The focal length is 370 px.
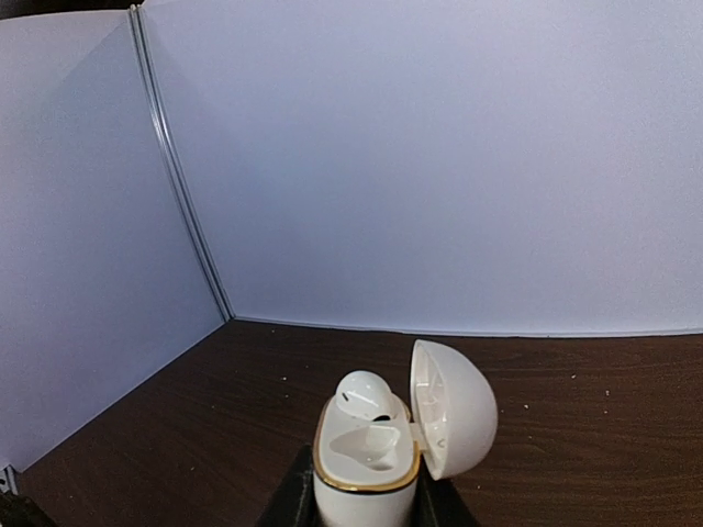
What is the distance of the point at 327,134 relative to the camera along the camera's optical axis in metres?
0.637

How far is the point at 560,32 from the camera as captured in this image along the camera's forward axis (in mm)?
391

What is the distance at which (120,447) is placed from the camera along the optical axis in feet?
1.698

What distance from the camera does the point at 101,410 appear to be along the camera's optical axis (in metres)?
0.685

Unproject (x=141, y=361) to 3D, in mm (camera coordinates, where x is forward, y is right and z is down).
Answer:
(794, -533, 249)

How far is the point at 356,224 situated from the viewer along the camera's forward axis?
68.2 centimetres

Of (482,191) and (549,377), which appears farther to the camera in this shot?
(482,191)

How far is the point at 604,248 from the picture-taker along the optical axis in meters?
0.473

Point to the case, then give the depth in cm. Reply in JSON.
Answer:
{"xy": [366, 489], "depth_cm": 6.2}

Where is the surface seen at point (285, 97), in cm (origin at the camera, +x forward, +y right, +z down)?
(65.0, -13.6, -31.0)

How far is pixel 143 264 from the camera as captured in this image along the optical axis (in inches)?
32.28

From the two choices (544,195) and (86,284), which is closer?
(544,195)

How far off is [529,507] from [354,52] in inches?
26.37

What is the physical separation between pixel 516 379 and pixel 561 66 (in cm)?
44.4

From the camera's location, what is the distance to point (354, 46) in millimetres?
545

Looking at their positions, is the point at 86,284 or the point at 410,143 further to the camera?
the point at 86,284

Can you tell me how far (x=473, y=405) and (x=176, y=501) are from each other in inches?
20.10

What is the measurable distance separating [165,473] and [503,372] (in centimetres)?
53.0
